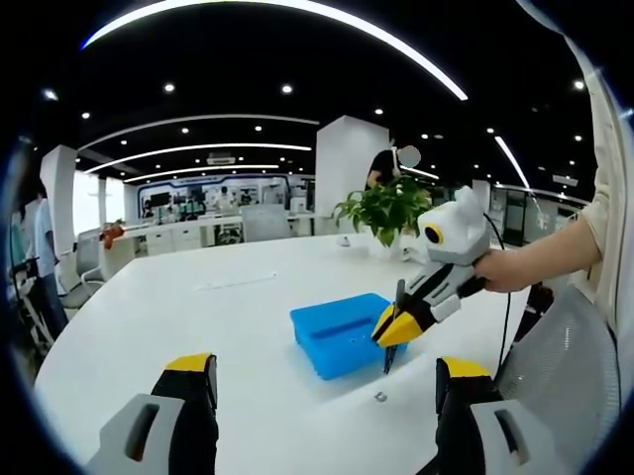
Query: Estimate depth: the loose washer at [379, 397]. Tell me briefly.
Result: Seen from the camera, the loose washer at [379, 397] lies at a depth of 0.210 m.
Query: From this vantage point, how far off is pixel [494, 274]? Tell me briefly.
Result: Seen from the camera, pixel [494, 274] lies at a depth of 0.185 m.
Query: Estimate the extra distance from the camera to pixel [402, 219] compared with the tweezers at [389, 350]. Tell me briefly.
Result: Measured from the camera, pixel [402, 219] sits behind the tweezers at [389, 350] by 0.505 m.
